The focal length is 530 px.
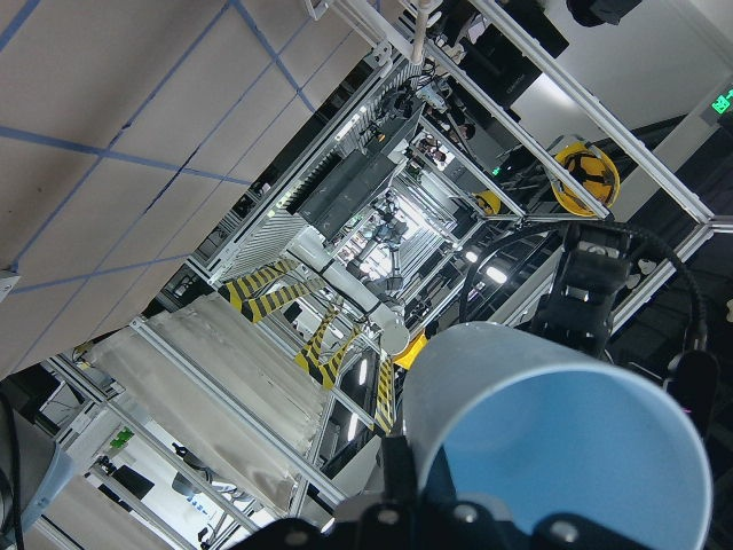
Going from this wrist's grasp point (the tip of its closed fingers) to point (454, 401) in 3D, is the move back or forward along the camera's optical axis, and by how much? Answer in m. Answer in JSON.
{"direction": "back", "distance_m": 0.029}

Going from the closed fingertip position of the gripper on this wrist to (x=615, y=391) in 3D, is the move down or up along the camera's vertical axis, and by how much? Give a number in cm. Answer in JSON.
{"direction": "up", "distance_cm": 2.4}

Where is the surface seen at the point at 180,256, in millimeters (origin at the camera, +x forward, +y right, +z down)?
(1297, -462, -52)

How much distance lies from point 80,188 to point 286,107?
538mm

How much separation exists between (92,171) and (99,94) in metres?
0.13

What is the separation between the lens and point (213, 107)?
80.0 cm

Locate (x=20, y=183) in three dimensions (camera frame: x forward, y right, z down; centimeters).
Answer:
(54.5, -36.0, -9.6)

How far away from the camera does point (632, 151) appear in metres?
1.27

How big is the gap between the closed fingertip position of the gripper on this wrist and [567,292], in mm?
118

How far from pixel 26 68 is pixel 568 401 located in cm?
48.1

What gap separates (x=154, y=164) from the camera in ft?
2.54

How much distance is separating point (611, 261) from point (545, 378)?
0.06 metres

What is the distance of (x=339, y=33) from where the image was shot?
1.02m

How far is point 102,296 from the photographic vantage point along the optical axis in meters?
1.03

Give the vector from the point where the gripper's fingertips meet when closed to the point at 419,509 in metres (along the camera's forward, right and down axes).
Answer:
(-0.035, -0.001, -0.003)

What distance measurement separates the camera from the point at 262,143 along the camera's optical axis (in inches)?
45.61

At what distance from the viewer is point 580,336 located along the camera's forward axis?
9.25 inches

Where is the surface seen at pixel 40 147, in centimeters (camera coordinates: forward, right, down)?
(52.8, -32.8, -13.0)

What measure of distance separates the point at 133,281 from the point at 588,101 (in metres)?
1.11

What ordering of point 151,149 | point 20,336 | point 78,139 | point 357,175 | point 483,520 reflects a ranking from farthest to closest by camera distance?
point 357,175 > point 20,336 > point 151,149 > point 78,139 > point 483,520

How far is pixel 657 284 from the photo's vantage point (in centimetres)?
130.4

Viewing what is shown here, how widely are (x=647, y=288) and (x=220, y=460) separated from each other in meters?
1.90

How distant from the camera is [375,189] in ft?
6.69

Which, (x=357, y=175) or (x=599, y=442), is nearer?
(x=599, y=442)

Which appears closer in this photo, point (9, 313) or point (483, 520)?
point (483, 520)

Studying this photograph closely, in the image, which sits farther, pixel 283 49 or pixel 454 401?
pixel 283 49

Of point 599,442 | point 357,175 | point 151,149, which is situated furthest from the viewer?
point 357,175
